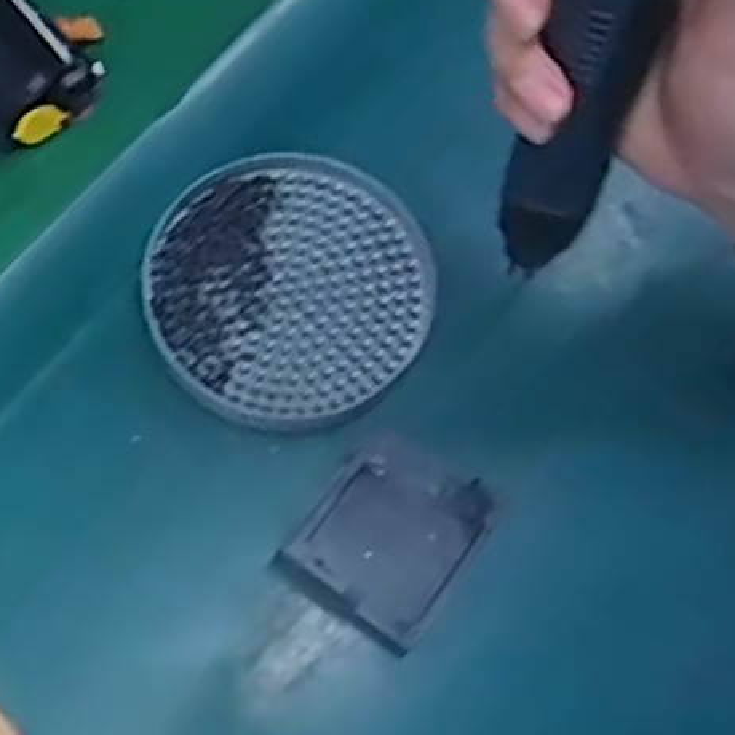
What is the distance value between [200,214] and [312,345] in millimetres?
73

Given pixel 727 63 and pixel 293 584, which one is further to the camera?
pixel 293 584

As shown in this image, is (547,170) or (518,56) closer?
(518,56)

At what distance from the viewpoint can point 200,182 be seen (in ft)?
1.533

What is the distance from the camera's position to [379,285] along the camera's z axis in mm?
461

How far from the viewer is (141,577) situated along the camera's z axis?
418 millimetres

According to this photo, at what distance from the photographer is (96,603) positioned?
1.348 feet

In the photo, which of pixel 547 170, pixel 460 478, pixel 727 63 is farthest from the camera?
pixel 460 478

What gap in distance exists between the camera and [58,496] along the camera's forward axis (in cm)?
42.2

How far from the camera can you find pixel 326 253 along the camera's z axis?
0.463 m

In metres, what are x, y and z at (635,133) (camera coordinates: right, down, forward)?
(0.082, -0.074, 0.376)

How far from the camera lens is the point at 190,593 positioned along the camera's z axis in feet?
1.372

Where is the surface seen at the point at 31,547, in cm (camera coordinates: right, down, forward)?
(-12.8, 6.9, 41.2)

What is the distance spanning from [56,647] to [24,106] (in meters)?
0.227

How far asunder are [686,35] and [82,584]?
0.272m

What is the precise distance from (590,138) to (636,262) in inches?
4.55

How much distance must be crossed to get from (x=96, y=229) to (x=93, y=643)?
16.4 cm

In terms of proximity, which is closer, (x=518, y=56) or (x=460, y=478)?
(x=518, y=56)

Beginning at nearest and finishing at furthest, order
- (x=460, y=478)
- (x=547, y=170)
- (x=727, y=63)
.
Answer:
(x=727, y=63) < (x=547, y=170) < (x=460, y=478)

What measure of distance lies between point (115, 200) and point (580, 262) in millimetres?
195

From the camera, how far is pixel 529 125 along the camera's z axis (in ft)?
1.181

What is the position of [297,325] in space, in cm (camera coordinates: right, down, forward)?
(-2.9, -1.7, 45.0)

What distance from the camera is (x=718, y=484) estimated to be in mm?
474
